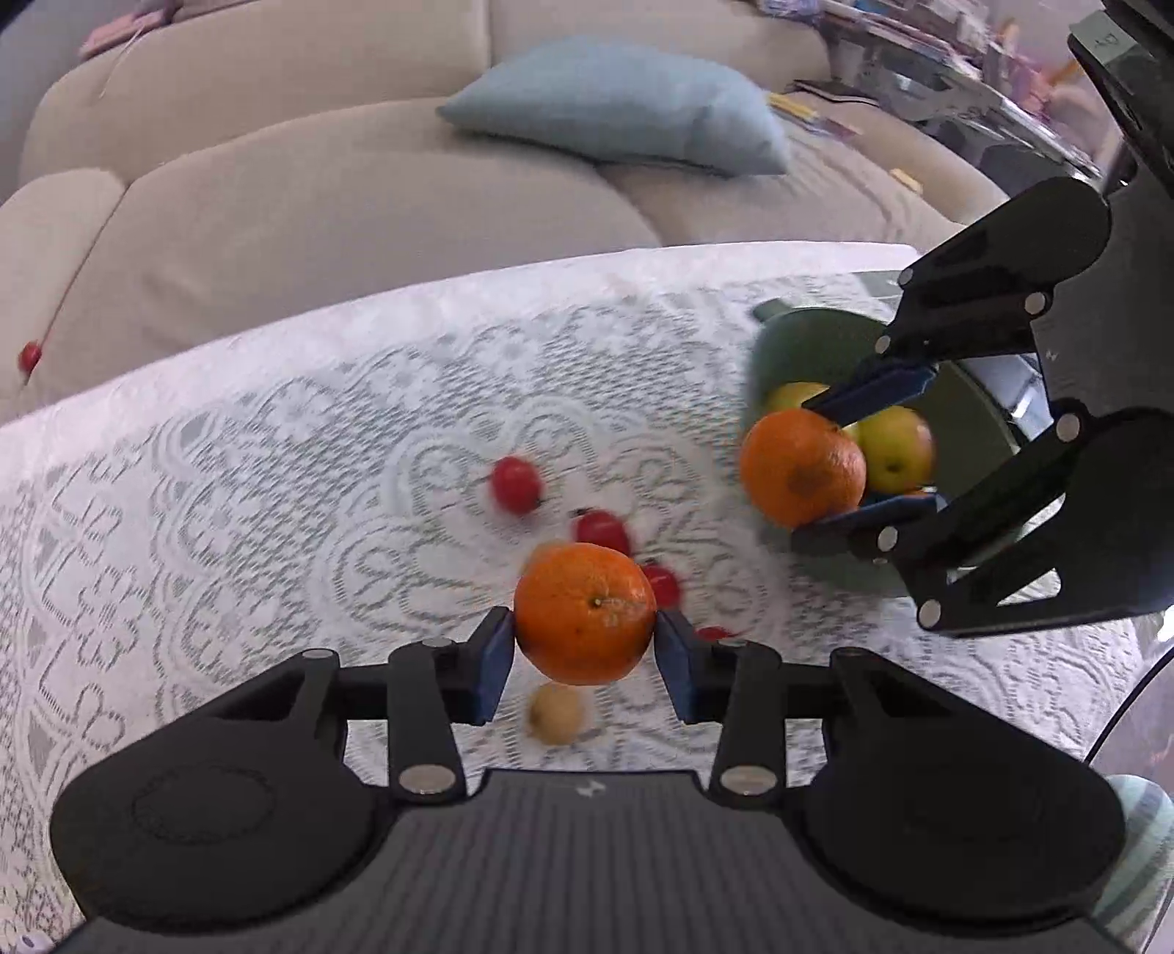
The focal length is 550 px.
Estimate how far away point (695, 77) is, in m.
0.571
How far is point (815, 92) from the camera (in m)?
1.050
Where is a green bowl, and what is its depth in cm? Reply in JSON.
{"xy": [821, 346], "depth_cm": 33.2}
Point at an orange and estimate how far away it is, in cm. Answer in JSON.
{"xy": [585, 604], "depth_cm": 14.7}
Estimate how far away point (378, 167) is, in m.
0.522
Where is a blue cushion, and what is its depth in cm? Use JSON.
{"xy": [605, 100], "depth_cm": 54.3}
